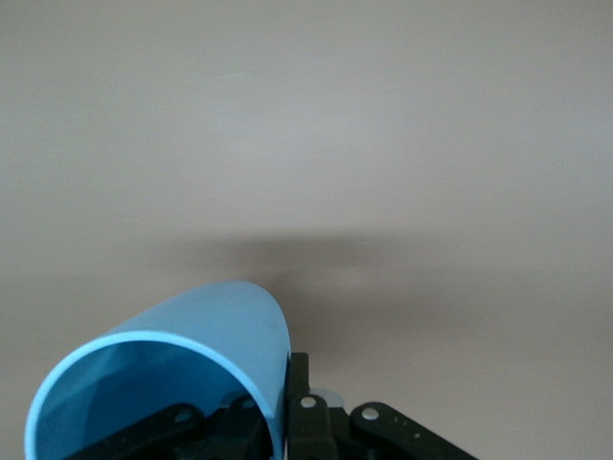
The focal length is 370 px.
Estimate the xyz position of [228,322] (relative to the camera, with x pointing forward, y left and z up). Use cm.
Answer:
(14.4, 3.1, -3.4)

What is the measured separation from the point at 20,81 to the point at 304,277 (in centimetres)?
26.6

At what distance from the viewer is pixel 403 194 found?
30.5cm

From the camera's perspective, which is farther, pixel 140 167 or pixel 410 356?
pixel 410 356

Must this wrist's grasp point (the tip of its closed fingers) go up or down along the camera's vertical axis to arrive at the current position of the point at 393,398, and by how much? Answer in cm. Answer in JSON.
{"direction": "down", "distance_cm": 8.7}

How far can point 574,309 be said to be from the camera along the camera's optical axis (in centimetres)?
32.8

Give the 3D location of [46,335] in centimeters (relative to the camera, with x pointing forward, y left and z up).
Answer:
(31.6, 22.6, -8.7)

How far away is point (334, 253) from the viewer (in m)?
0.312

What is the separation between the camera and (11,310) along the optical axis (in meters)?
0.311

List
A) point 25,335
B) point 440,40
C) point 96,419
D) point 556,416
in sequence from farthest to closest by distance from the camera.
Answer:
point 556,416 → point 25,335 → point 440,40 → point 96,419

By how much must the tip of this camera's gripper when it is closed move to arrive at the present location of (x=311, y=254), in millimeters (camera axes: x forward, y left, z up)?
(147, -12, 45)

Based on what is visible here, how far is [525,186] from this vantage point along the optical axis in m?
0.307

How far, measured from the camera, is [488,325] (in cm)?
32.8

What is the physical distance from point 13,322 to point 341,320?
27.9 centimetres

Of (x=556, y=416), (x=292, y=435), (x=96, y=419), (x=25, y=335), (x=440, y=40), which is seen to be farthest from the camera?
(x=556, y=416)

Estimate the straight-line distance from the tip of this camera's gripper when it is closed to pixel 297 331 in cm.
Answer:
15.9

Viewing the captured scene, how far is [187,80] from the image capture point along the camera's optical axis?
285 mm

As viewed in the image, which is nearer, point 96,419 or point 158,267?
point 96,419

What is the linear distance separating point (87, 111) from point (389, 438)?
30.8 cm

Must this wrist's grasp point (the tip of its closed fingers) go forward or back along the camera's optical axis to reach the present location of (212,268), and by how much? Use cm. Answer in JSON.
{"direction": "forward", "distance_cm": 14.6}

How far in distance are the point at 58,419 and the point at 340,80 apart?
26.8cm

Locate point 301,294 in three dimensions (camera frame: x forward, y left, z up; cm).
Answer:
(31.7, 0.7, -5.2)

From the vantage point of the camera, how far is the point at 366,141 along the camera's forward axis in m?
0.297

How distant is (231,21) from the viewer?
278 millimetres

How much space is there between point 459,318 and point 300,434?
0.268 meters

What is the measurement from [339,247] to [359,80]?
134 millimetres

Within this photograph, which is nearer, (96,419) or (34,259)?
(96,419)
